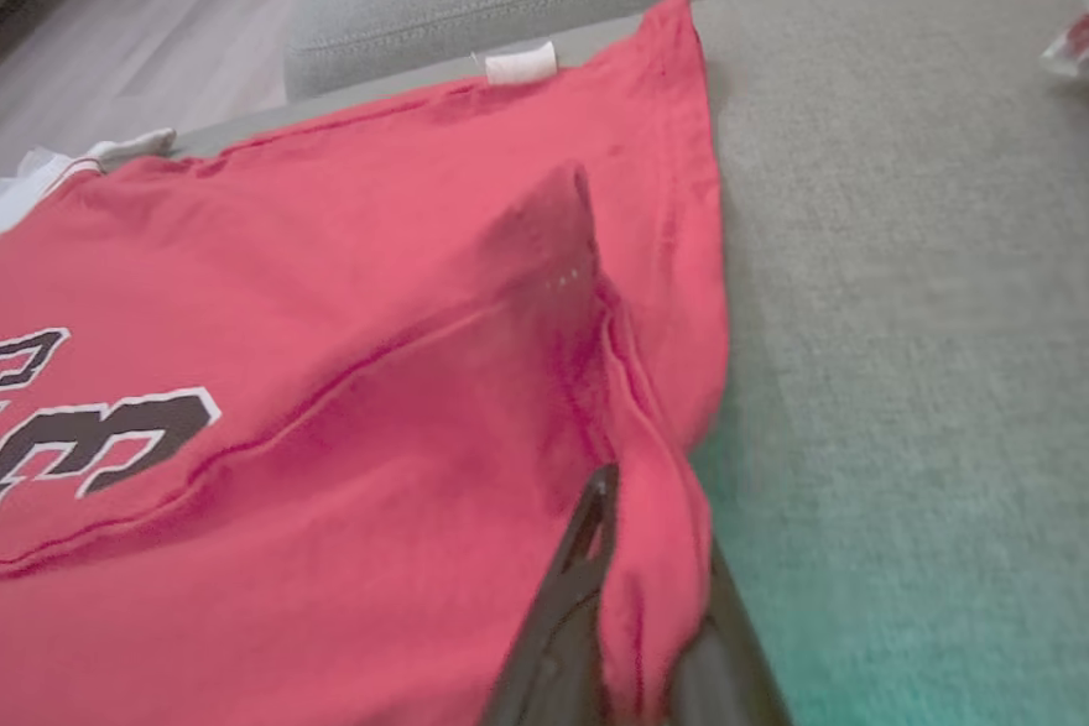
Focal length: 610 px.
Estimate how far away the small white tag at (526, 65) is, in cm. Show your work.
Actual span ≈ 2.6 cm
Endpoints: (486, 75), (556, 58)
Apparent span = √((556 − 486)² + (75 − 58)²) = 72 px
Depth = focal length × actual span / apparent span = 610 × 2.6 / 72 = 22.0 cm
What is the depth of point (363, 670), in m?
0.11
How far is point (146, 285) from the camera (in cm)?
19.9
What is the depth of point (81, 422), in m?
0.17
